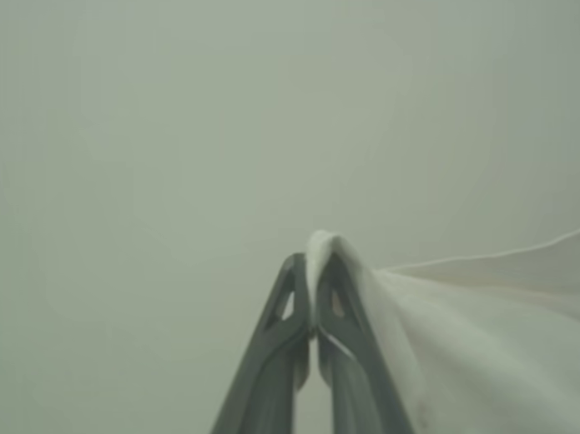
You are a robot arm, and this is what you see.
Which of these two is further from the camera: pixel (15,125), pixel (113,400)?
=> Pixel (15,125).
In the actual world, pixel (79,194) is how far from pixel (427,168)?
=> 38.0 cm.
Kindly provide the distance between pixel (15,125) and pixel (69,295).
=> 20.6 cm.
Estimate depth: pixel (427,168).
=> 45.1 cm.
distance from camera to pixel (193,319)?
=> 41.8 cm.
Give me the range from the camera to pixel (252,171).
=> 45.0 cm.
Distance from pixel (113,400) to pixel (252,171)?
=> 26.7 cm.
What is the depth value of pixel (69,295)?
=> 43.1 cm.
